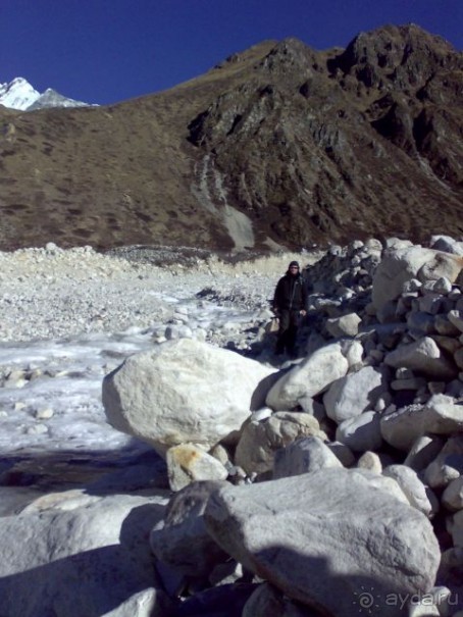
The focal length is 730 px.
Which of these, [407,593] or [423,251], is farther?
[423,251]

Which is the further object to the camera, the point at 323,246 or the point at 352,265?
the point at 323,246

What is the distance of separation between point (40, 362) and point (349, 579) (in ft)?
28.5

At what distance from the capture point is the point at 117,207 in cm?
5675

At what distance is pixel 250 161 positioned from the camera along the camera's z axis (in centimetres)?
7619

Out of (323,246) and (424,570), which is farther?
(323,246)

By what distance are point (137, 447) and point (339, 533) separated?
4.62m

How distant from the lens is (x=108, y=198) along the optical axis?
192 ft

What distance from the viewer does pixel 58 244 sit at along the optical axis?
4297cm

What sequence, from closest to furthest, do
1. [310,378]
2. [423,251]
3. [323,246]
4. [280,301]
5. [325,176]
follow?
[310,378]
[423,251]
[280,301]
[323,246]
[325,176]

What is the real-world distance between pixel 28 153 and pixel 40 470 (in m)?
58.3

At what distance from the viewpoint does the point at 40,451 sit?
7285 millimetres

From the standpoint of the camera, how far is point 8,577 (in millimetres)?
3936

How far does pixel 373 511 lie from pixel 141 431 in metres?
2.75

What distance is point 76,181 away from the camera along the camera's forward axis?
59.9 meters

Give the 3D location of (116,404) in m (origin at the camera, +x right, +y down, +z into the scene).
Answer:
(-0.86, 0.72, 5.45)

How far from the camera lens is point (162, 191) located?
64.6m

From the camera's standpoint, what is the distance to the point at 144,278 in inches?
1072

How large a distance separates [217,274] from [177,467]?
2704 centimetres

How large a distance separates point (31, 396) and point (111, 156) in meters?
62.5

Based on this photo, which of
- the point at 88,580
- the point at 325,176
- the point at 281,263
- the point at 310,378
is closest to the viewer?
the point at 88,580

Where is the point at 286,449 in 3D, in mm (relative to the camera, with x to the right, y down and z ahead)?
(320, 826, 4293)

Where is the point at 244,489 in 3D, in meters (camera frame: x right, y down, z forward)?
(0.06, 0.81, 3.27)
